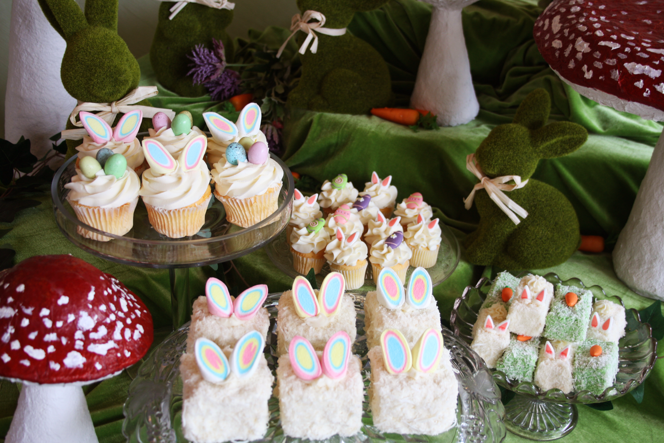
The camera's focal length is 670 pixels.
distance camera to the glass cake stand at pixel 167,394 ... 0.579 m.
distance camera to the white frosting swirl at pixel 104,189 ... 0.625 m.
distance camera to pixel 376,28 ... 1.048 m.
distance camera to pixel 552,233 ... 0.821 m.
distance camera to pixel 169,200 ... 0.632 m.
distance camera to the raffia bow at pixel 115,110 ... 0.765 m.
